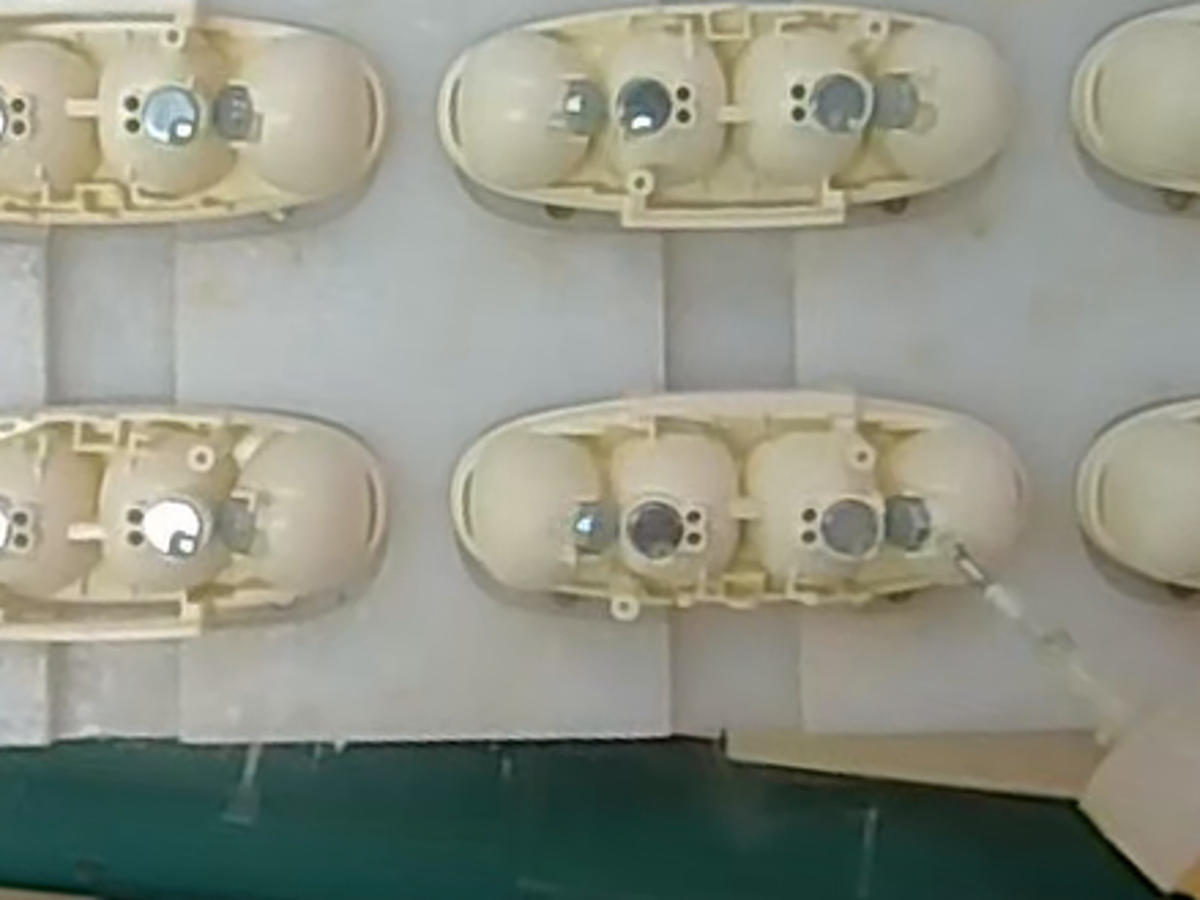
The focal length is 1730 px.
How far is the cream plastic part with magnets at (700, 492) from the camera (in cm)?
19.7
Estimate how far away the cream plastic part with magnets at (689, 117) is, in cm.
19.7
